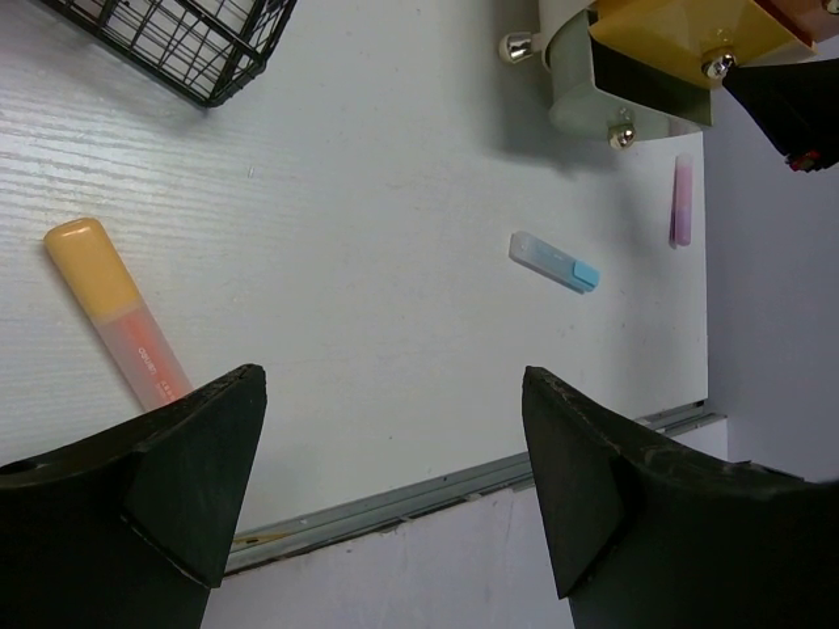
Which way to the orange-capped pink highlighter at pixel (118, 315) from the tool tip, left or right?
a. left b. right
a. left
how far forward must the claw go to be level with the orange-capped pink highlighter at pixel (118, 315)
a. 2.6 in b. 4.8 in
a. 2.6 in
